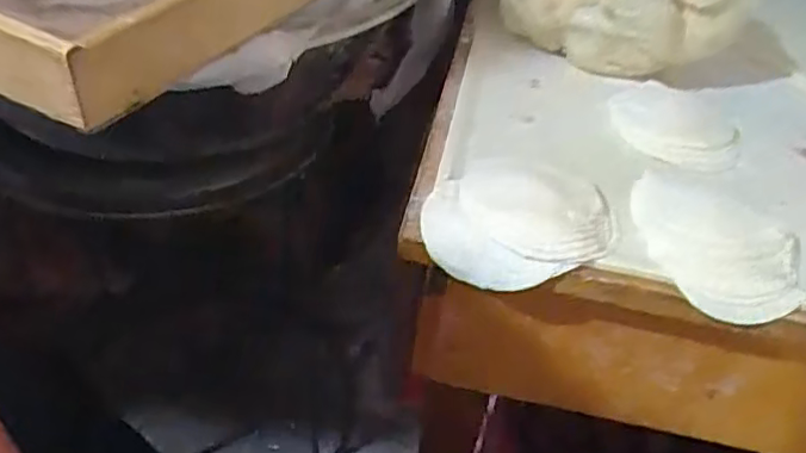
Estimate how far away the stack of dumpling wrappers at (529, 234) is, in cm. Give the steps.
Opposite edges: (420, 225), (615, 225)
Actual size ~ 10.4 cm
Apparent size = 615 - 420 = 195 px
Focal length ~ 710 px
Depth = focal length * actual size / apparent size = 710 * 10.4 / 195 = 37.9 cm
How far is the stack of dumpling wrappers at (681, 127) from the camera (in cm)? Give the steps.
Opposite edges: (607, 103), (739, 147)
Actual size ~ 8.8 cm
Apparent size = sqrt((739 - 607)**2 + (147 - 103)**2) = 139 px
Depth = focal length * actual size / apparent size = 710 * 8.8 / 139 = 44.9 cm
